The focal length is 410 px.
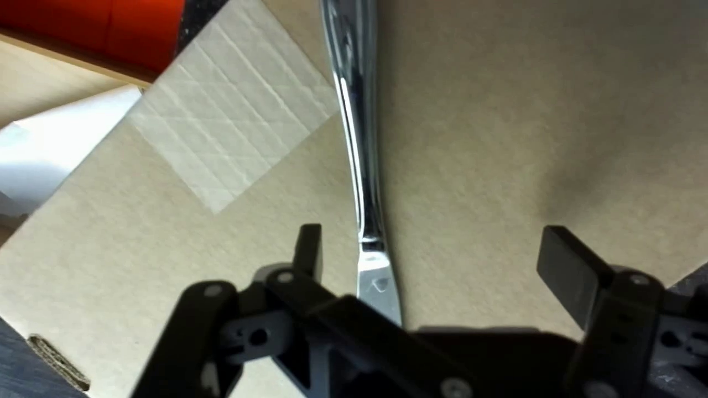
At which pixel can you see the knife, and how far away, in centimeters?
(361, 161), 16.1 centimeters

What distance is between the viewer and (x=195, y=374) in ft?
0.262

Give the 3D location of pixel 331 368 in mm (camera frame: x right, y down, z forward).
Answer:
(-6, 41, 99)

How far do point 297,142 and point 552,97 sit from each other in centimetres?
10.3

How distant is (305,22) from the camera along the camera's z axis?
15.8 centimetres

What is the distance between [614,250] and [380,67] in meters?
0.123

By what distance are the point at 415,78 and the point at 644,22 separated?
8.6cm

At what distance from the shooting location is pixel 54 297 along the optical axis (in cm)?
19.2

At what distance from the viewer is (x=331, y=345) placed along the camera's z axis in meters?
0.090

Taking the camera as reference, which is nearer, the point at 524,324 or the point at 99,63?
the point at 524,324

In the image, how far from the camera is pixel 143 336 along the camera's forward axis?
0.195 metres

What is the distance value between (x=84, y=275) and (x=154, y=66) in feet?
0.863

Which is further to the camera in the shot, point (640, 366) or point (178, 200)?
point (178, 200)

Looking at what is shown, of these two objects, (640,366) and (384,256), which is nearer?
(640,366)

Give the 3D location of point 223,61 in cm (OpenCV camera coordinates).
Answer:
(-5.4, -5.6, 16.3)

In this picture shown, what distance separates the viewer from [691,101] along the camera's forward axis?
0.507 ft

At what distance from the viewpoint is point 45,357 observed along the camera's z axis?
0.201 meters

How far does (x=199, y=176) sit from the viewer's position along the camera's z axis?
0.574 feet
